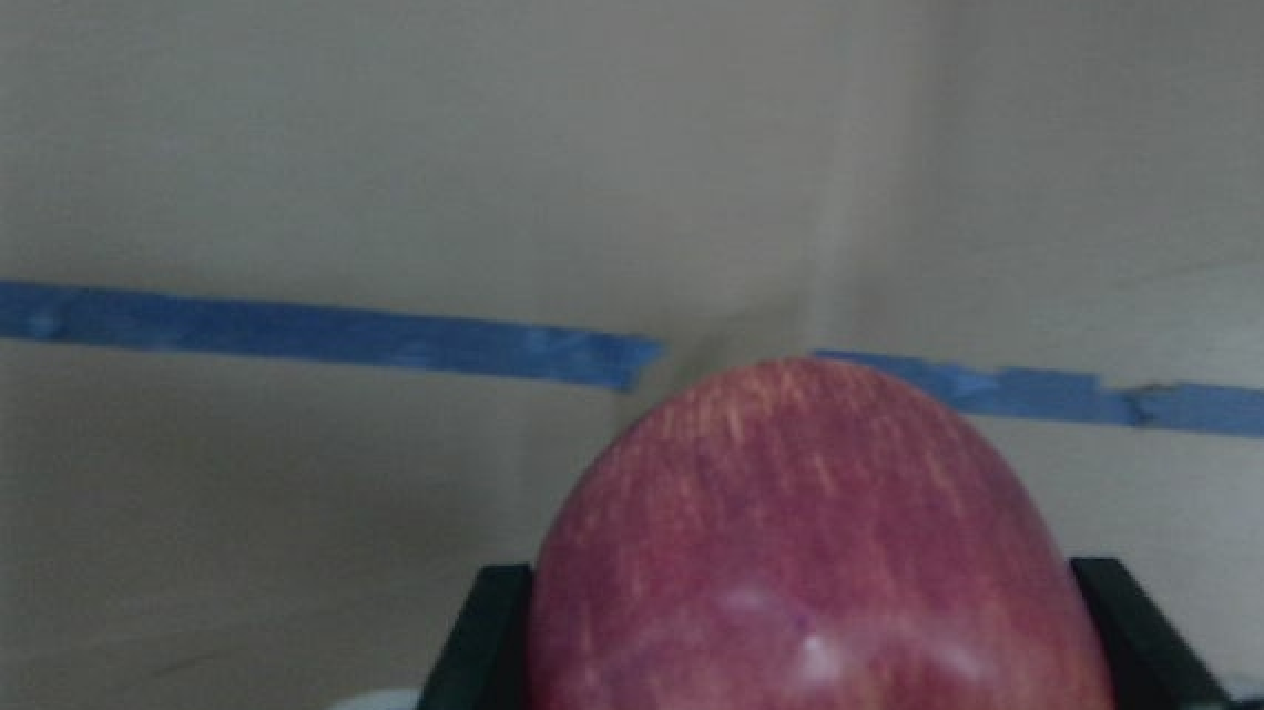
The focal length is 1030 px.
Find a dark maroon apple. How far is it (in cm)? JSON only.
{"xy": [801, 562], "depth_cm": 11.9}
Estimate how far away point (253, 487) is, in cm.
18.2
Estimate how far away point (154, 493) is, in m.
0.180
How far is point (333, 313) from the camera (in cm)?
18.0
